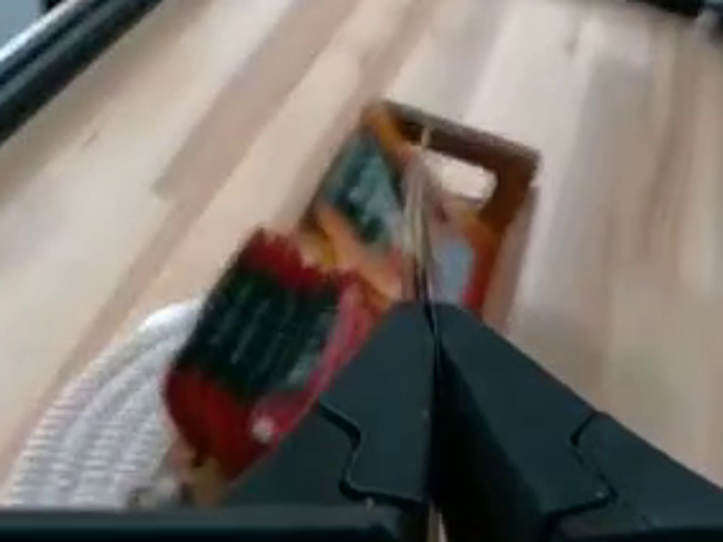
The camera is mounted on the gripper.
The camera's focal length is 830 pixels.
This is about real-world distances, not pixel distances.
How far is the spot at pixel (376,223) to the spot at pixel (645,111)? 0.255 metres
How far into the scene is the spot at pixel (376,223), counting from the camera? 0.282 metres
How long would a straight line from the spot at pixel (335,389) to the spot at pixel (318,333) be? 0.154 metres
Which is the more faraway one, the spot at pixel (387,159) or the spot at pixel (297,453)? the spot at pixel (387,159)
In this picture, how far from the camera is the spot at pixel (645,111)? 0.468 metres
From the camera's point of view, which is nearer: the spot at pixel (106,451) or the spot at pixel (318,333)? the spot at pixel (318,333)
The spot at pixel (335,389) — depth? 0.080 metres
